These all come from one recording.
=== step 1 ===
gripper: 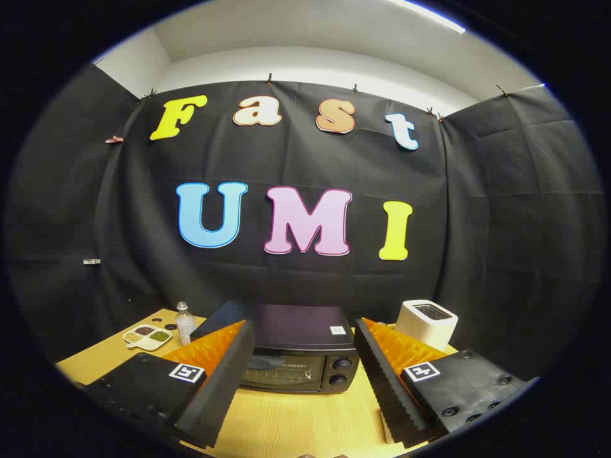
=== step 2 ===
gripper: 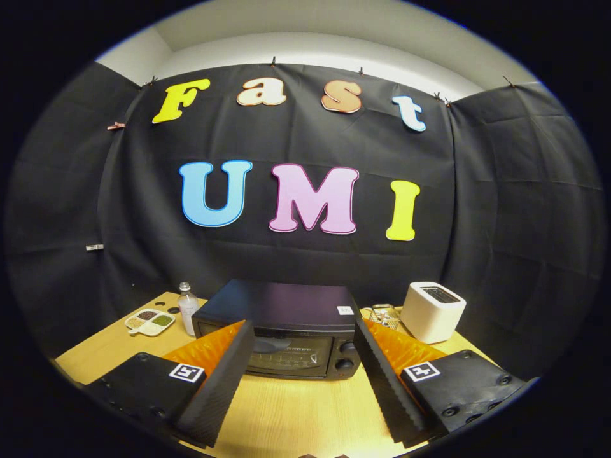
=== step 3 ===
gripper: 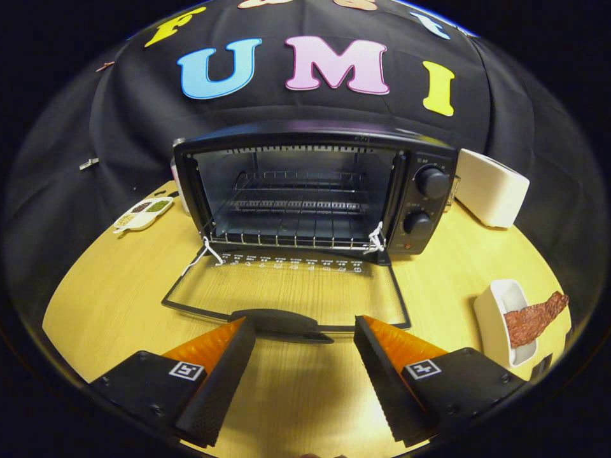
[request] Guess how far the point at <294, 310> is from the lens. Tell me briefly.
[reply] The camera is 225 millimeters from the point at <294, 310>.
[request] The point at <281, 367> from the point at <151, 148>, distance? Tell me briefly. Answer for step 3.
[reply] That's roughly 880 millimeters.
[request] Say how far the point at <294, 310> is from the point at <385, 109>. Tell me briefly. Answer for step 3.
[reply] ~739 millimeters
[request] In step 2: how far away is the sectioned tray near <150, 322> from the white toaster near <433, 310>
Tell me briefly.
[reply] I get 818 millimeters.
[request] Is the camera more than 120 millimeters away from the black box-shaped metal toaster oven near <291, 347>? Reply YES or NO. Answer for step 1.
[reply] YES
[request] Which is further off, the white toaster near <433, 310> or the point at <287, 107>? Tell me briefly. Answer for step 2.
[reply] the point at <287, 107>
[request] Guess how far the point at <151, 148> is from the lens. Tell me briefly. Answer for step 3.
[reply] Approximately 582 millimeters.
